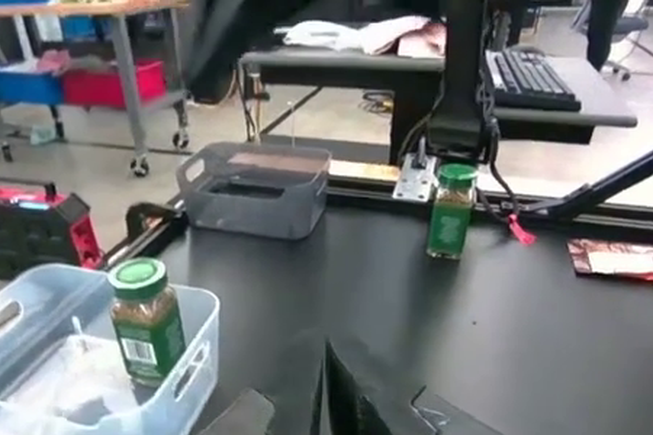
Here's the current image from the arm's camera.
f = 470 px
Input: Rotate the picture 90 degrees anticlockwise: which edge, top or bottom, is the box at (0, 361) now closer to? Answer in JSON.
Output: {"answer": "bottom"}
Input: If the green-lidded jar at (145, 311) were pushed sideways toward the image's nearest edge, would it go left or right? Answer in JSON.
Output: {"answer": "left"}
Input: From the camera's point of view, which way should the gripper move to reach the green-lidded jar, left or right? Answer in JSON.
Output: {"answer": "left"}
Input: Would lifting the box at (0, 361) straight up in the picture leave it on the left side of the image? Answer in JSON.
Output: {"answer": "yes"}
